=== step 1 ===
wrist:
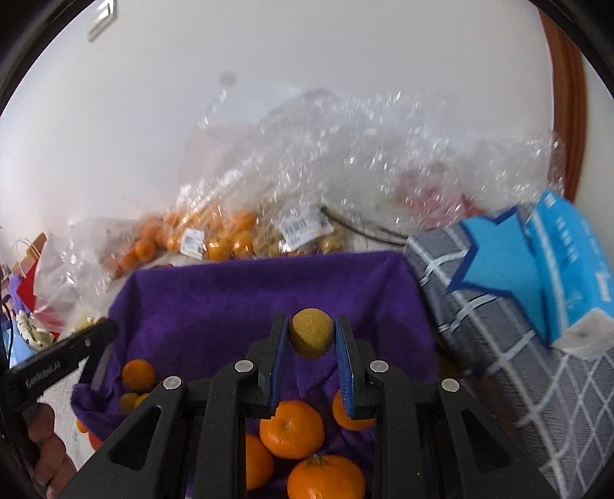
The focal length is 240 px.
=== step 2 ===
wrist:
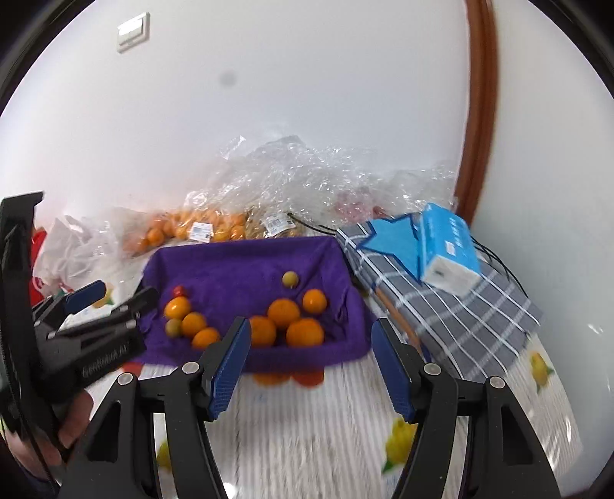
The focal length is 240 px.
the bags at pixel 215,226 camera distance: 17 inches
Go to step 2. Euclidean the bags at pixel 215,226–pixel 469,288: 18 inches
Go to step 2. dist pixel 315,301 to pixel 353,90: 17 inches
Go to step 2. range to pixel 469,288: 12 inches
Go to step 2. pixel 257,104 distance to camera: 16 inches
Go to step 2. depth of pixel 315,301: 12 inches
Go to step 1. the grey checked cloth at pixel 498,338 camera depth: 4 inches
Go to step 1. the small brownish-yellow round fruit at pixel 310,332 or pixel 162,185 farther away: pixel 162,185
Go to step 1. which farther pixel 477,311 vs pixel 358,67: pixel 358,67
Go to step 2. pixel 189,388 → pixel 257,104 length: 19 inches
